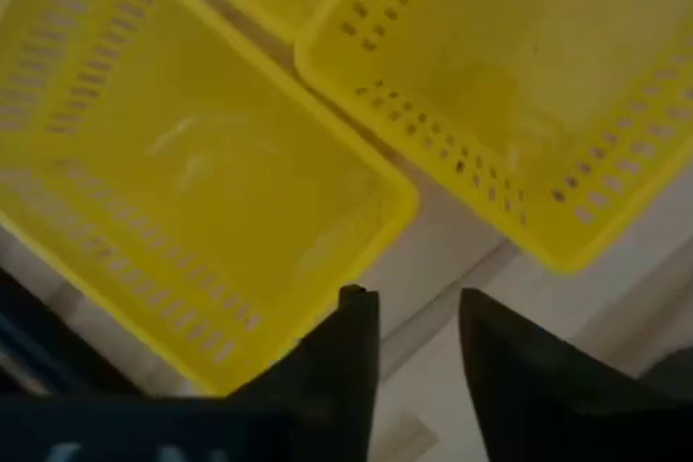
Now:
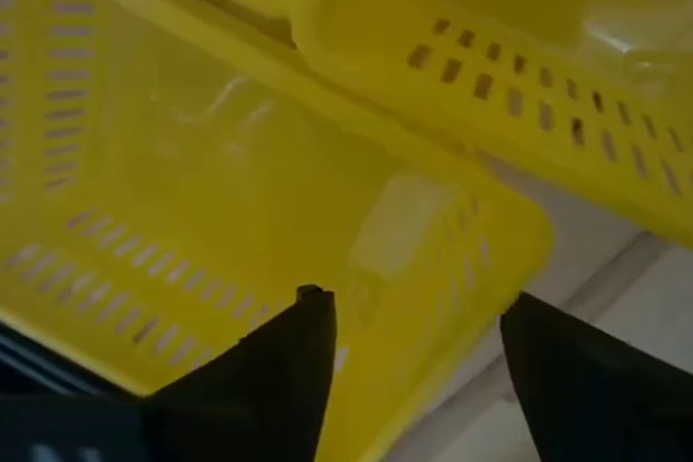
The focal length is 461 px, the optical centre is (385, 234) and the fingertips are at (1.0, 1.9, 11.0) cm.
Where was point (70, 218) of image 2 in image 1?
[58, 159]
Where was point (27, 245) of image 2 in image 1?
[20, 166]
